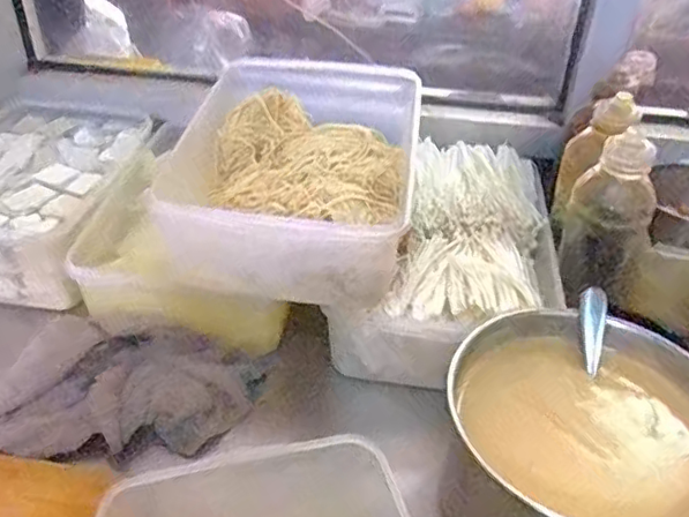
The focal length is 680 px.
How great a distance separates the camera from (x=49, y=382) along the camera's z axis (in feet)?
1.945

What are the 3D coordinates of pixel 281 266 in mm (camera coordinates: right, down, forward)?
(-53, 6, 568)

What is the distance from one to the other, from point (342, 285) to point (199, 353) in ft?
0.499

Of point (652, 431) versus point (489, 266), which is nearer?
point (652, 431)

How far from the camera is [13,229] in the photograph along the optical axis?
63.4 centimetres

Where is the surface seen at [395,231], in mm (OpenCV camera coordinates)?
(39, -21, 531)

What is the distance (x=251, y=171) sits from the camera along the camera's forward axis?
696mm

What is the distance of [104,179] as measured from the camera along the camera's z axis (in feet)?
2.388

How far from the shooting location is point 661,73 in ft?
4.691

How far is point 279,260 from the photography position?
1.853ft

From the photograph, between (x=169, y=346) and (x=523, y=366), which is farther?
(x=169, y=346)

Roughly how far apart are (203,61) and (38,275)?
1.696 ft

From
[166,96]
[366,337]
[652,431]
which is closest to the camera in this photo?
[652,431]

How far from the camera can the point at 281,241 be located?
548mm

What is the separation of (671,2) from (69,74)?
129.2 centimetres

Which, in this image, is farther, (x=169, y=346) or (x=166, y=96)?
(x=166, y=96)

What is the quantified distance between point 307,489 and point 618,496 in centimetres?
22.4

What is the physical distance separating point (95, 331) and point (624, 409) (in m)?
0.449

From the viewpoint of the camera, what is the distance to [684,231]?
0.721 meters

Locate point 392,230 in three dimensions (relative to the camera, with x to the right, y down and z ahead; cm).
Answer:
(3.7, -2.2, 53.2)

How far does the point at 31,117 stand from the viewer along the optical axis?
820mm

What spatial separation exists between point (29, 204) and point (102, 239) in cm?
9.3

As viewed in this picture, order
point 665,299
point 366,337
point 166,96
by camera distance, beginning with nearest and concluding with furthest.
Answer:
point 366,337
point 665,299
point 166,96
